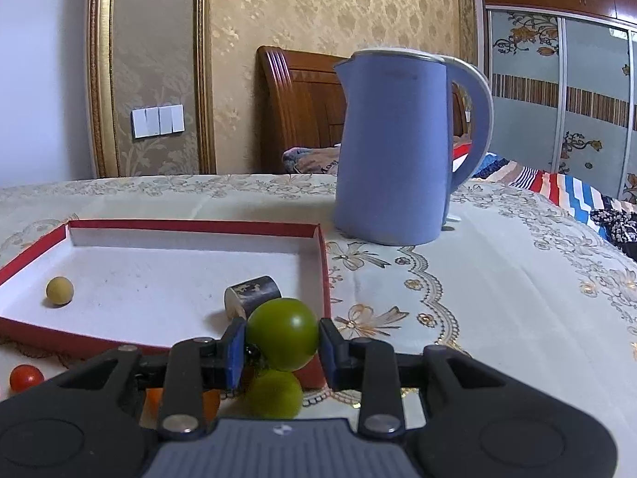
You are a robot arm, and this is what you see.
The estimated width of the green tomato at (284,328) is 2.9 cm.
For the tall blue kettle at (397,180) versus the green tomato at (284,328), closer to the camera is the green tomato.
